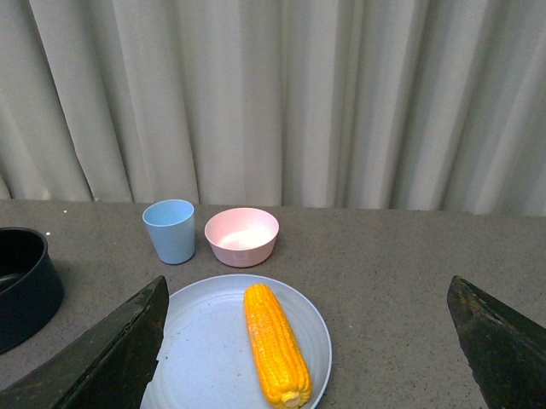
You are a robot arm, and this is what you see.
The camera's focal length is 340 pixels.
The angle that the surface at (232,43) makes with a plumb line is 2 deg.
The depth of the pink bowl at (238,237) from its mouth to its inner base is 43 mm.
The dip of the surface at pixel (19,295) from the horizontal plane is 83 deg.
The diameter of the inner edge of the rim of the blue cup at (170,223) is 71 mm.
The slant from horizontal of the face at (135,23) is 87 deg.
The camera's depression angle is 30 deg.
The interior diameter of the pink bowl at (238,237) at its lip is 113 mm.
